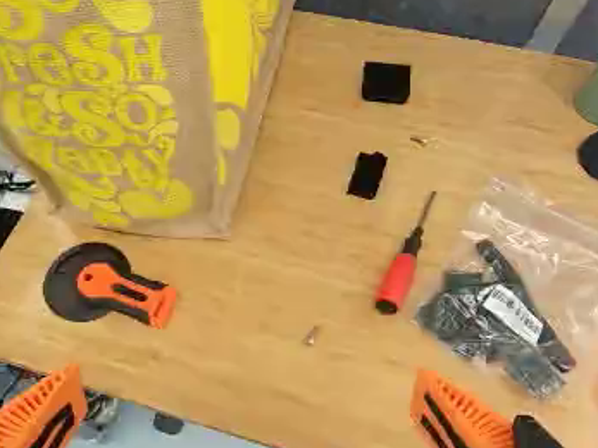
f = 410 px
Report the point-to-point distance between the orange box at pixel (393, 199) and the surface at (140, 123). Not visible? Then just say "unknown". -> unknown
Could you tell me how far apart the surface at (517, 190) and the surface at (0, 309) really are? -> ~57.4 cm.
distance from camera to the surface at (541, 136)? -> ~55.9 cm.
